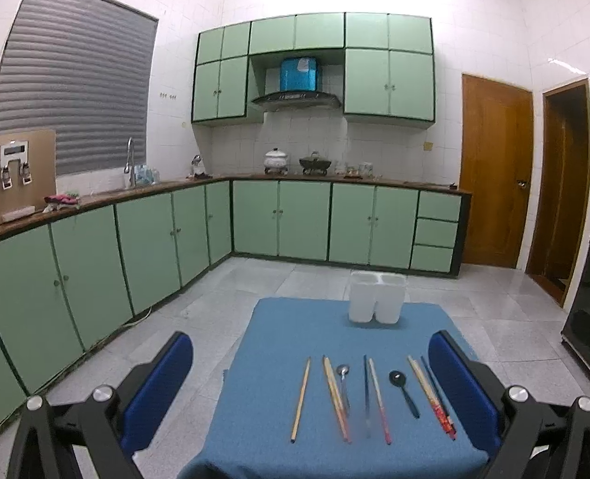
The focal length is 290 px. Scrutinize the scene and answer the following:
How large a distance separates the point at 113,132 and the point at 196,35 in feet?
5.100

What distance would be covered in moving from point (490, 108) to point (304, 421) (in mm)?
3158

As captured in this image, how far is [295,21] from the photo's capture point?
6.940ft

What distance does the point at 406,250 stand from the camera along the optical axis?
2310 mm

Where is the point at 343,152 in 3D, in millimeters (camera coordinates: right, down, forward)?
(486, -885, 2764)

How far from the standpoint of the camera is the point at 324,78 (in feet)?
8.602

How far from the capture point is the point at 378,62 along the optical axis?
6.691 feet

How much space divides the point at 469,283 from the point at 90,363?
9.392 feet

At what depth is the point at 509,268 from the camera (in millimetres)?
2496

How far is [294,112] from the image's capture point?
2802mm

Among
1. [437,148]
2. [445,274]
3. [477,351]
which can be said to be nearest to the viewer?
[477,351]

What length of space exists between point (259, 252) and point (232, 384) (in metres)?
2.223

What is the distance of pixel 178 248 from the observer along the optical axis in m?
1.910

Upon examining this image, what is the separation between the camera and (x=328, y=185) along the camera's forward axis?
2.363m

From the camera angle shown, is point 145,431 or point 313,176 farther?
point 313,176

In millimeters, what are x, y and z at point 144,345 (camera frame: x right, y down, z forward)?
(-835, 565, 1331)

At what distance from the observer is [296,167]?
2931 millimetres

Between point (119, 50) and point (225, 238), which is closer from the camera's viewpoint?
point (119, 50)

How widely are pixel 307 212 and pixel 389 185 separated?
0.740m

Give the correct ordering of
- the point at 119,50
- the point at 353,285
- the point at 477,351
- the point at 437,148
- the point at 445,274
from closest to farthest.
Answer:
the point at 353,285, the point at 477,351, the point at 119,50, the point at 445,274, the point at 437,148

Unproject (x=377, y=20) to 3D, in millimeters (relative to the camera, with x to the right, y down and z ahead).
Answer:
(700, -2000, 1920)

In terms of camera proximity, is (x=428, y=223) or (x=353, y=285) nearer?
(x=353, y=285)

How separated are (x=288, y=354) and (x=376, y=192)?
6.262 ft
